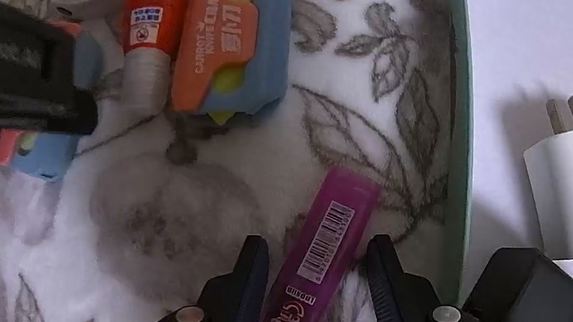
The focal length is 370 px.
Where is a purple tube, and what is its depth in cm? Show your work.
Position in the image: (313, 272)
Opposite edges: (281, 267), (335, 292)
Size in the image = sqrt((335 - 281)^2 + (292 - 267)^2) = 60 px
Real size: about 1.9 cm
Distance from the camera = focal length * real size / size in the image = 370 * 1.9 / 60 = 11.7 cm
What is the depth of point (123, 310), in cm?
11.7
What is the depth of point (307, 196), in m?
0.127
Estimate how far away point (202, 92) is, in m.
0.118
